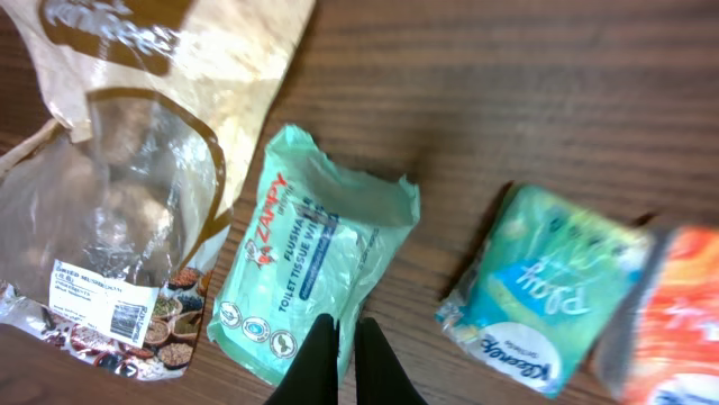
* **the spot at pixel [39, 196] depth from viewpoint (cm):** 19
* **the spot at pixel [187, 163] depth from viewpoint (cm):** 18
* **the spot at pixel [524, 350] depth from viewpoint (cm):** 14
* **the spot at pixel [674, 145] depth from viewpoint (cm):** 15
